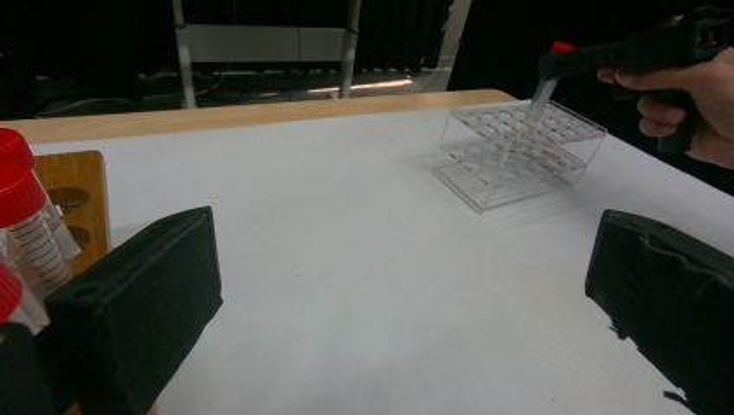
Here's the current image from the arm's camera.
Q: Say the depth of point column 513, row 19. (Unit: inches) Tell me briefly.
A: Estimated at 49.7 inches.
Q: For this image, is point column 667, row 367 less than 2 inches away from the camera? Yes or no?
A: no
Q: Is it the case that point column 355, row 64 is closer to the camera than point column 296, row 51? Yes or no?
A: no
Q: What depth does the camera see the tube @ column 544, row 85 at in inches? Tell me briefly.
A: I'd estimate 15.3 inches.
